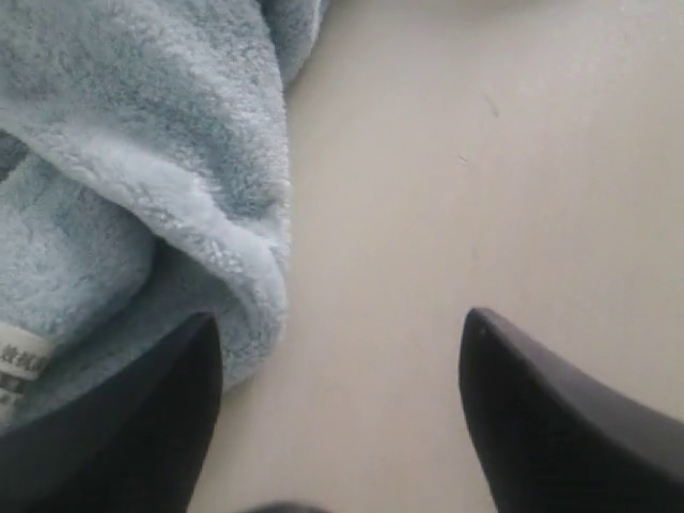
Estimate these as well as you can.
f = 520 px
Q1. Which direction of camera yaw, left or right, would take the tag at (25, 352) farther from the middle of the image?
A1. right

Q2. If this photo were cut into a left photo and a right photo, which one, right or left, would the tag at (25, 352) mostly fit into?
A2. left

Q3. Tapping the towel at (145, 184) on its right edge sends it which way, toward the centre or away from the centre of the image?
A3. away from the centre

